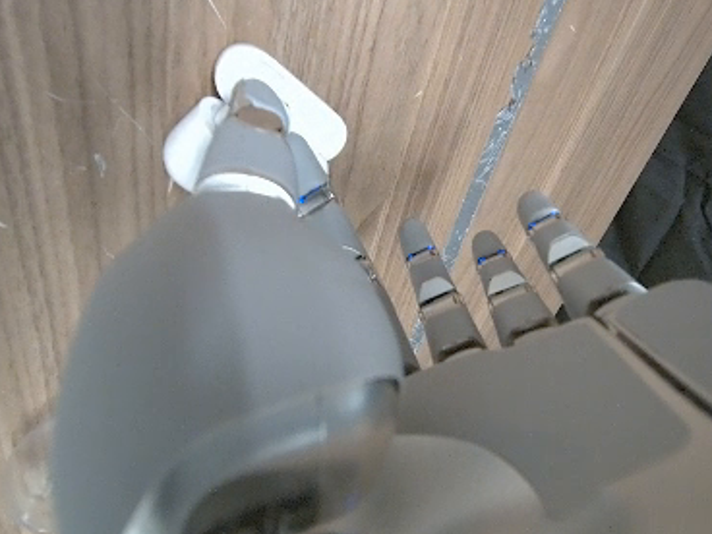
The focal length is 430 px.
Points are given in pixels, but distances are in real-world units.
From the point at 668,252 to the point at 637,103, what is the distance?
0.16 metres

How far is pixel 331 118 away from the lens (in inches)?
6.88

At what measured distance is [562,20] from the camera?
23.1 centimetres

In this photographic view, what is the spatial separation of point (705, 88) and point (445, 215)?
0.31 m

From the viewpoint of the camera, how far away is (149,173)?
16.3cm

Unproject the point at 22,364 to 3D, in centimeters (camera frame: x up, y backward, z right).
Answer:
(-3.4, -18.1, -12.8)

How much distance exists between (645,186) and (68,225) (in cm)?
48.4

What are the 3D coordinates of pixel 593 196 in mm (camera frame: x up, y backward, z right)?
(62, -388, 226)

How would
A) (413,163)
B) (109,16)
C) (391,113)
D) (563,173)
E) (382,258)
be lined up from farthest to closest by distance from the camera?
1. (563,173)
2. (382,258)
3. (413,163)
4. (391,113)
5. (109,16)

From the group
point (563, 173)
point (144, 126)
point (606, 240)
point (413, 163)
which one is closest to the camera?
point (144, 126)

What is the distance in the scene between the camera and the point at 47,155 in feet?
0.47

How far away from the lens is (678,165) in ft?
1.29

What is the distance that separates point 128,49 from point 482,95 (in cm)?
17.2

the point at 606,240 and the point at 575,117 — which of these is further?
the point at 606,240

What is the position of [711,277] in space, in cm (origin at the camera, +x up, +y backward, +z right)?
(-0.9, -38.3, 33.9)

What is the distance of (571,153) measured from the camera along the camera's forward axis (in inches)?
12.74

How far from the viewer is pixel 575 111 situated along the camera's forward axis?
29.1 cm

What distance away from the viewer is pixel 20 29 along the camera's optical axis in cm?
12.2

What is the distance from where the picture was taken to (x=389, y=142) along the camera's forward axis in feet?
0.71

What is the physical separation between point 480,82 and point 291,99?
0.12 meters

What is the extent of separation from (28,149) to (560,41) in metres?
0.26

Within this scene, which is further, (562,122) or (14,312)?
(562,122)

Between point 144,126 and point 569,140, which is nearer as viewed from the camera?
point 144,126
